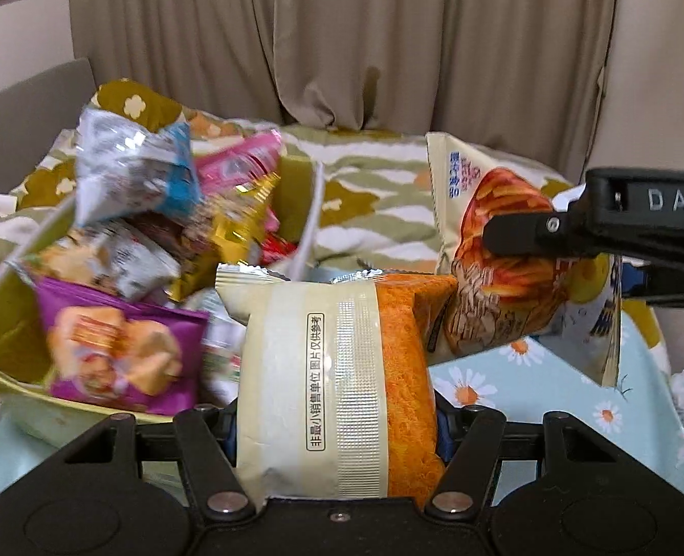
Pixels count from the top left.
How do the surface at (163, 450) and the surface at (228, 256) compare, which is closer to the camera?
The surface at (163, 450) is closer.
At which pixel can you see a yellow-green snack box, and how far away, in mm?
(14, 360), 233 mm
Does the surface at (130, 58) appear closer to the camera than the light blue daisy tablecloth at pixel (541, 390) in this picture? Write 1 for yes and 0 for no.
0
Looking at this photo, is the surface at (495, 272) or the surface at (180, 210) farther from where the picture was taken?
The surface at (180, 210), it's more distant.
